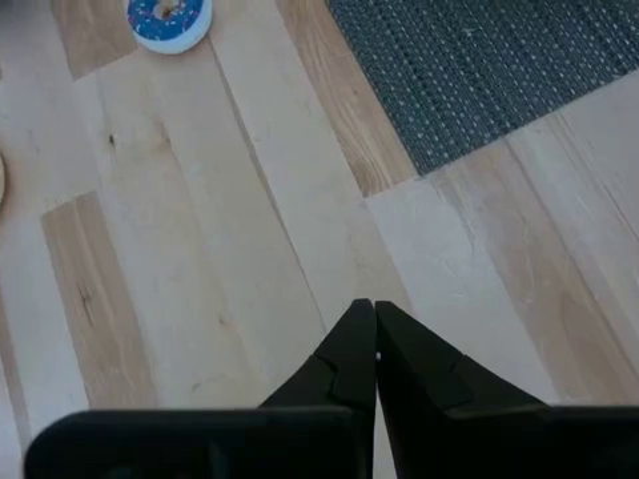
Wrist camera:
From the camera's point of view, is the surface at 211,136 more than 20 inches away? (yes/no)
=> no
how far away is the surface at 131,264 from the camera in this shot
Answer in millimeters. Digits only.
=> 242
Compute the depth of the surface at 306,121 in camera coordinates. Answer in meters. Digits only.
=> 0.239
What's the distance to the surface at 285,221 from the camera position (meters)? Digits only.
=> 0.231
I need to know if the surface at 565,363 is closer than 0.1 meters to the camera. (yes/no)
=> no
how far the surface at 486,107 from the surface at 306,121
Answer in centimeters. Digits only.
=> 9.6
